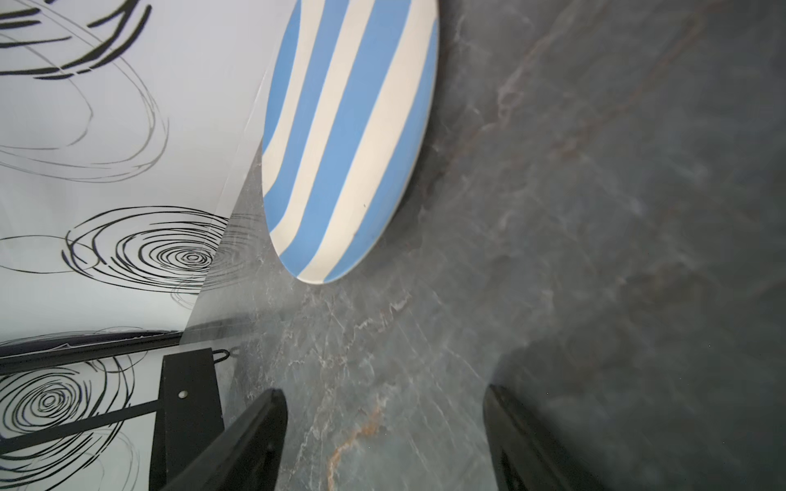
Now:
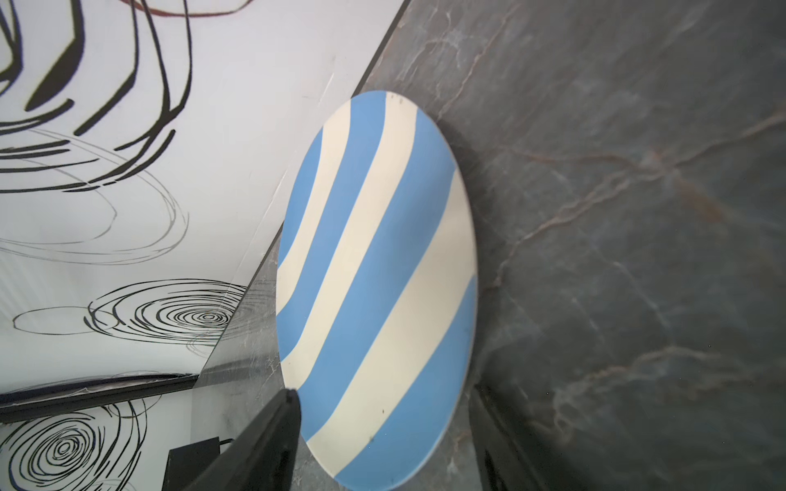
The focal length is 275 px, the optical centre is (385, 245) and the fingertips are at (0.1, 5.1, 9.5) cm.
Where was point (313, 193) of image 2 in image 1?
[294, 67]
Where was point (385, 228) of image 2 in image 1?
[362, 50]
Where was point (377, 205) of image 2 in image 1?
[354, 37]
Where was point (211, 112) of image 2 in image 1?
out of view
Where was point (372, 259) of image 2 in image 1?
[352, 85]
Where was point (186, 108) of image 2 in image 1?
out of view
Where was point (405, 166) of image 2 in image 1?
out of view
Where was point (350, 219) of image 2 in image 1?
[330, 67]
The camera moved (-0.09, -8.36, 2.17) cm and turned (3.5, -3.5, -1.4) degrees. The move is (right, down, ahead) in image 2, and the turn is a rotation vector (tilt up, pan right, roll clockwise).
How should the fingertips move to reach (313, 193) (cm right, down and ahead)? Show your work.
In image 1: (294, 67)
Lens distortion: small, but non-square pixels can throw off triangulation
Estimated depth ~ 20.8 cm
Right of the camera ~ -5.4 cm
Down from the camera ~ -3.7 cm
Offset = (right, down, depth) - fingertips = (-5.4, -3.7, 20.8) - (0.1, 5.1, 9.5) = (-5.5, -8.8, 11.3) cm
Between the fingers? no
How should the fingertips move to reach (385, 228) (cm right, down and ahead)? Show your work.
In image 1: (362, 50)
Lens distortion: small, but non-square pixels can throw off triangulation
Estimated depth ~ 13.7 cm
Right of the camera = (x - centre x) * depth / focal length = (385 - 385) * 13.7 / 275 = 0.0 cm
Down from the camera = (y - centre y) * depth / focal length = (228 - 245) * 13.7 / 275 = -0.8 cm
Offset = (right, down, depth) - fingertips = (0.0, -0.8, 13.7) - (0.1, 5.1, 9.5) = (-0.1, -5.9, 4.2) cm
Between the fingers? no
